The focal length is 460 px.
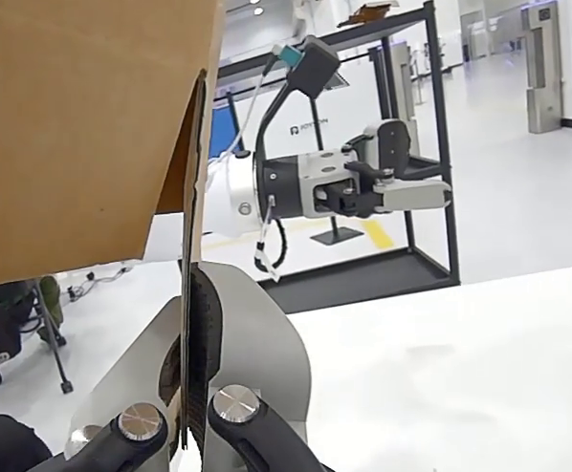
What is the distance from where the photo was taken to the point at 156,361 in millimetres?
96

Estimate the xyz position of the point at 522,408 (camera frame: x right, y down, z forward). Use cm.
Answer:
(19.4, 14.3, 39.7)

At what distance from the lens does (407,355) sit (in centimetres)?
50.2

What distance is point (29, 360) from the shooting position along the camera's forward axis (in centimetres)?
193.8

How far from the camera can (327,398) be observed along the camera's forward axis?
45.4 centimetres

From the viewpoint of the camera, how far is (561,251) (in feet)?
7.955

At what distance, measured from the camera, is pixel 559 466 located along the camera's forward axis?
0.335 m

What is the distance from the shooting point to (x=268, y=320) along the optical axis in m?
0.102

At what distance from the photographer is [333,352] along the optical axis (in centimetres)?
53.3

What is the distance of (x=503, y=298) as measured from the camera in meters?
0.578
